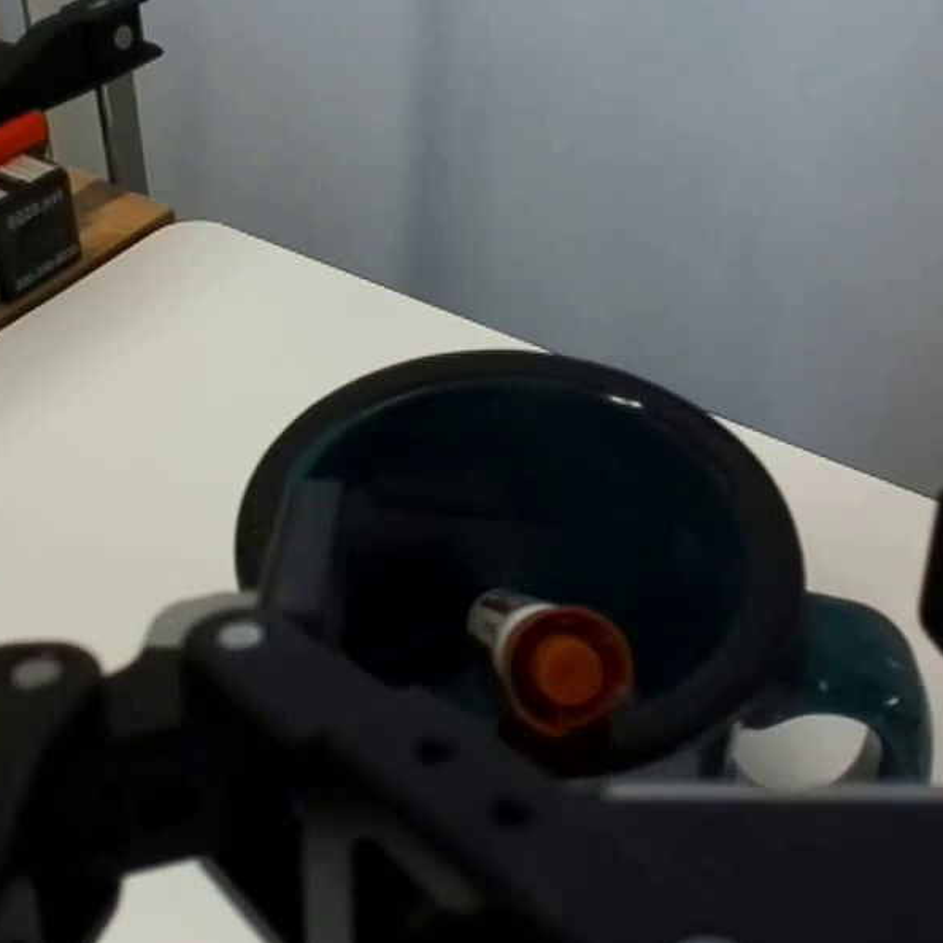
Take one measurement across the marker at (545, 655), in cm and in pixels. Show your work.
Real span: about 1.9 cm
Edge pixels: (501, 679), (612, 620)
Span in pixels = sqrt((612 - 501)^2 + (679 - 620)^2) = 126 px
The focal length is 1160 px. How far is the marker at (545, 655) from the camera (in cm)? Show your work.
Distance = focal length * real span / span in pixels = 1160 * 1.9 / 126 = 17.5 cm
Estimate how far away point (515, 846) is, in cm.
8.1
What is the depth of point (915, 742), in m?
0.208
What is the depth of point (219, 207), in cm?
139.0
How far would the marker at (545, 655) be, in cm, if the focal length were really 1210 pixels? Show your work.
Distance = focal length * real span / span in pixels = 1210 * 1.9 / 126 = 18.2 cm
